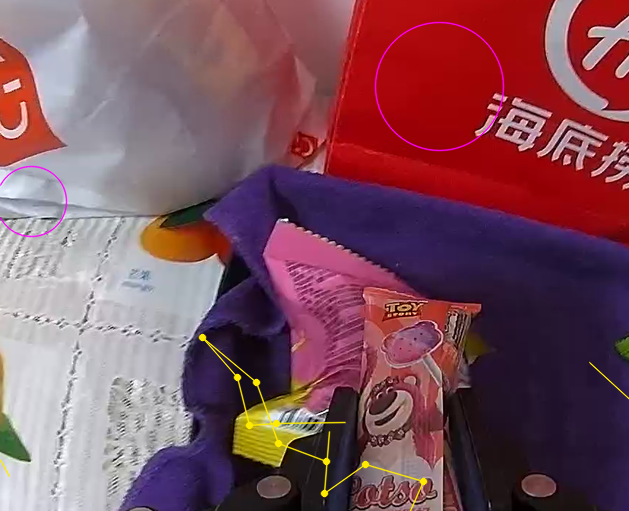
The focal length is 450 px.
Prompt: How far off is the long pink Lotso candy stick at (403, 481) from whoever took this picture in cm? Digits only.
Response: 9.1

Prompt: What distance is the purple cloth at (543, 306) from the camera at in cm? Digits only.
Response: 23.2

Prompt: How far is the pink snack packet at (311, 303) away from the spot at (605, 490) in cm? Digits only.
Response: 18.1

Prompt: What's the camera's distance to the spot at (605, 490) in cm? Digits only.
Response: 17.4

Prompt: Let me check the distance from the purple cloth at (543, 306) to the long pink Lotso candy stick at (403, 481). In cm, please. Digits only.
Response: 18.1

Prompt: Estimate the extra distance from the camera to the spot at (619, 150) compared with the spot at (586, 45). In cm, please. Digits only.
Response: 3.5

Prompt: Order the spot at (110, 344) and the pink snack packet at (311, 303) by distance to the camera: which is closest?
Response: pink snack packet at (311, 303)

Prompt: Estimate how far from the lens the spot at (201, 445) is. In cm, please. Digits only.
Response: 14.0

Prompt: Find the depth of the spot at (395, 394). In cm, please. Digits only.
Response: 11.0

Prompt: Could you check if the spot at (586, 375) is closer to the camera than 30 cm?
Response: Yes.

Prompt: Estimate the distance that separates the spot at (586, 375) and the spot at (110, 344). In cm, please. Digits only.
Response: 25.1

